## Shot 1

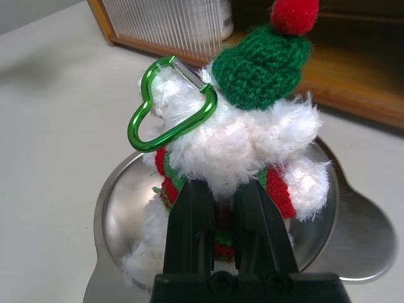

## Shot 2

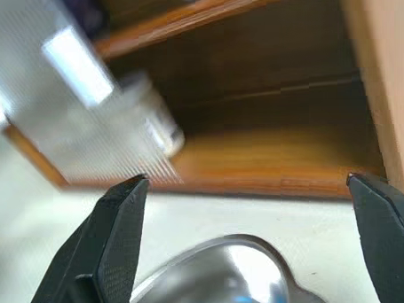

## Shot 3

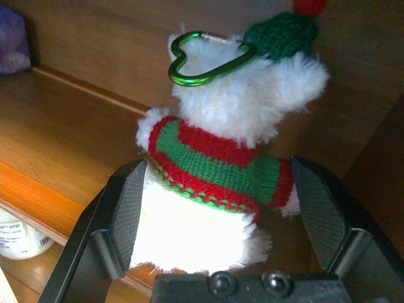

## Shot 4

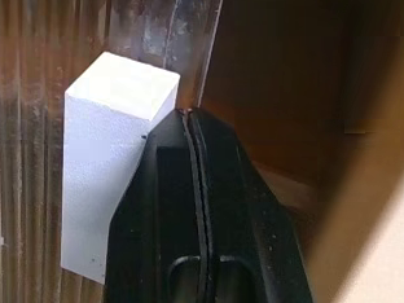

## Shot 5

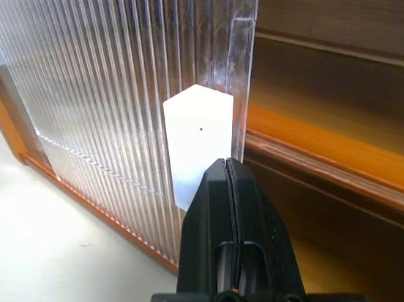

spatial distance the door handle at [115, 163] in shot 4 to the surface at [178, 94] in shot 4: 2.0 cm.
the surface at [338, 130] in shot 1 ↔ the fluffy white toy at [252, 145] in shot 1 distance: 15.9 cm.
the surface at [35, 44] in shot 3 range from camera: 30.7 cm.
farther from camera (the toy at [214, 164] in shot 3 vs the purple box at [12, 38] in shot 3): The purple box.
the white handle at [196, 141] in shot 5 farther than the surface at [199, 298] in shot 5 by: 5.7 cm.
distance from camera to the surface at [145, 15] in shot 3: 23.3 cm.
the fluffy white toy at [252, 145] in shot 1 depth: 8.6 cm.
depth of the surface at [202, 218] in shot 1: 7.3 cm.
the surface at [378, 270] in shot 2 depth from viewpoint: 8.5 cm.
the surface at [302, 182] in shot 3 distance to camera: 10.3 cm.
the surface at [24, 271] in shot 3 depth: 30.4 cm.
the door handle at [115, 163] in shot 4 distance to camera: 9.8 cm.
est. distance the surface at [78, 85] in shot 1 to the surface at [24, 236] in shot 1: 22.7 cm.
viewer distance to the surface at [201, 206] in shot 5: 8.2 cm.
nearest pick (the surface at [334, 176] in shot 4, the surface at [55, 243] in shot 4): The surface at [334, 176] in shot 4.
